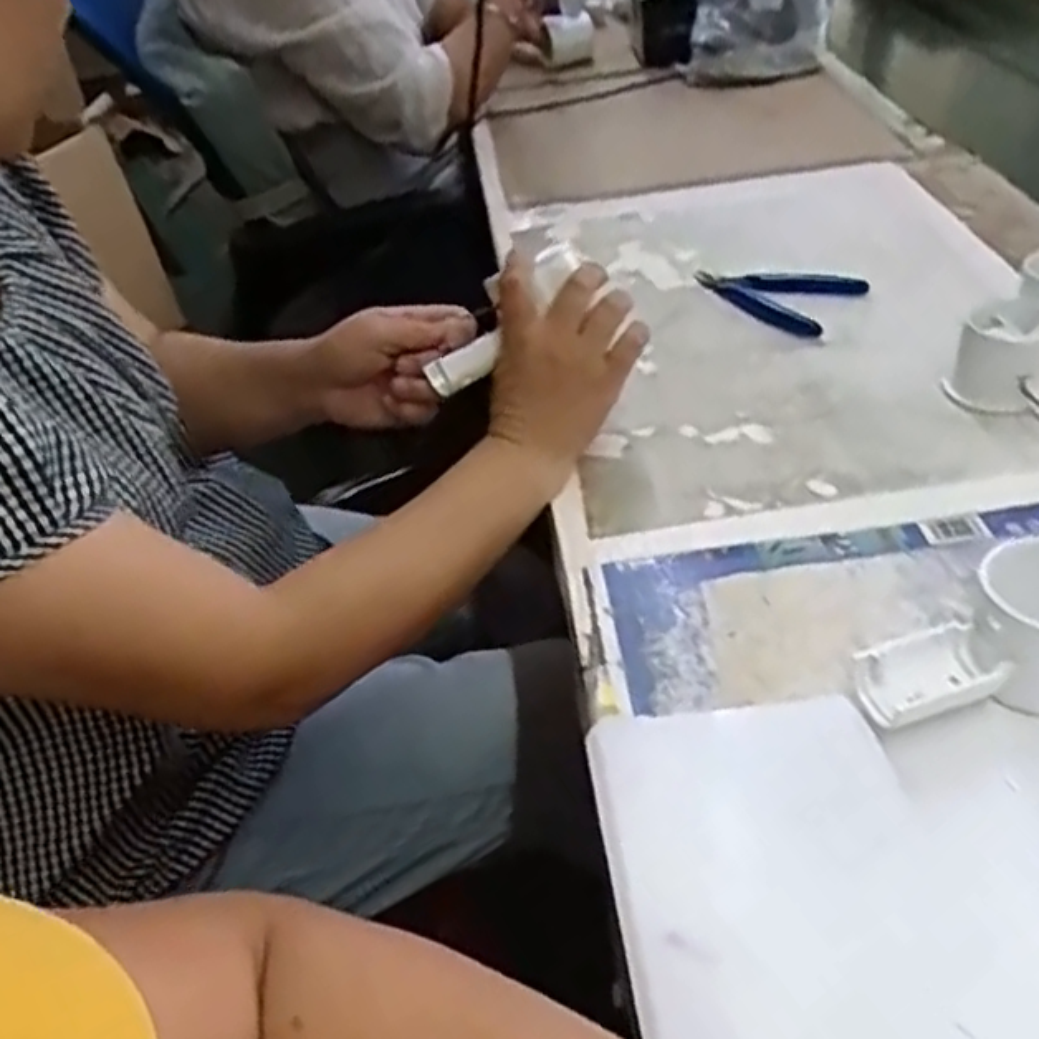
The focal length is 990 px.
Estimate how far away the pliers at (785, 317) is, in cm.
74.2
